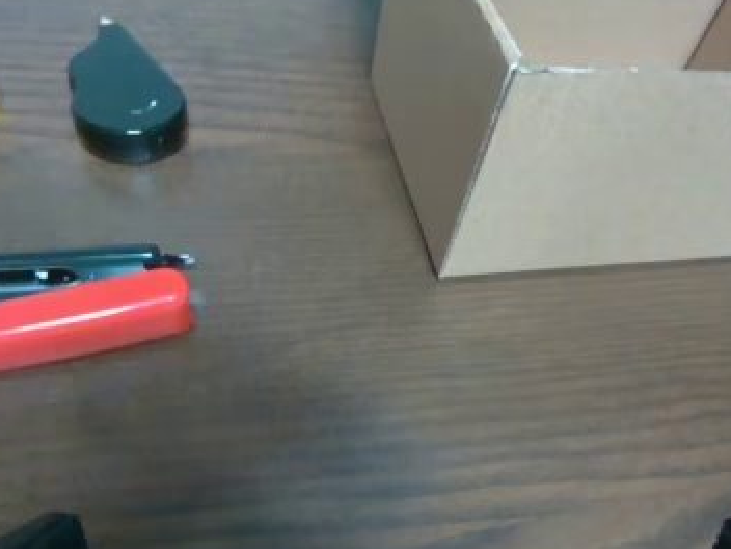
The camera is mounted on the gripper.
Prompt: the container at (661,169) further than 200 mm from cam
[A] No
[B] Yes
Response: [B] Yes

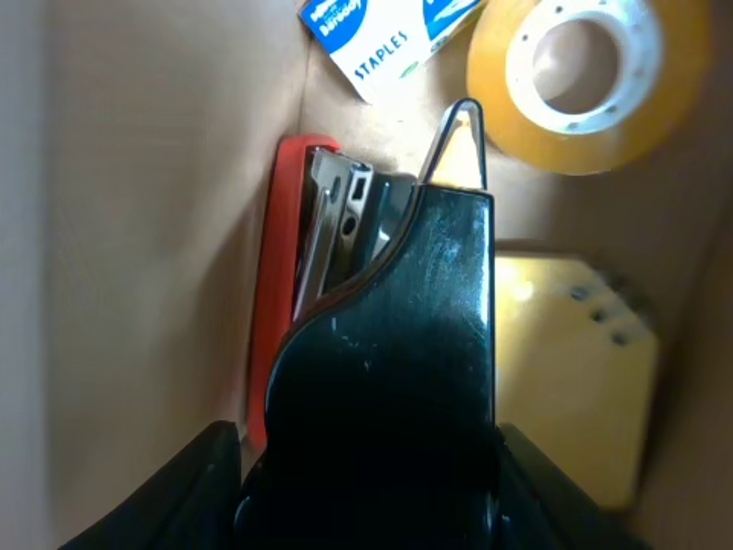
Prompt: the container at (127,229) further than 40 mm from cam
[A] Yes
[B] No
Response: [A] Yes

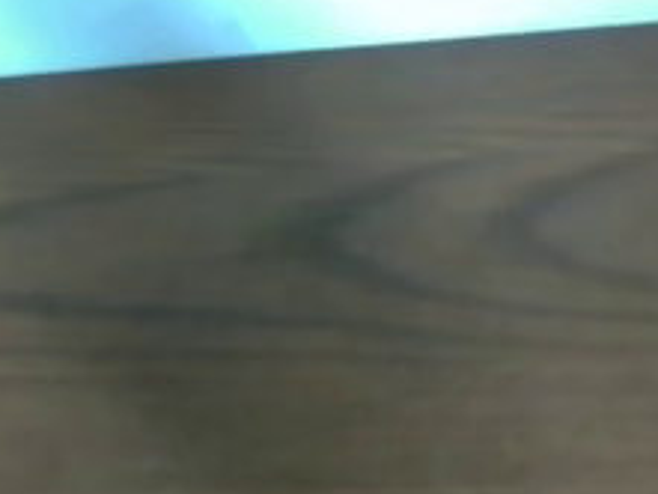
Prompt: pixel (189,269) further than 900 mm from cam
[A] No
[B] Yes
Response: [A] No

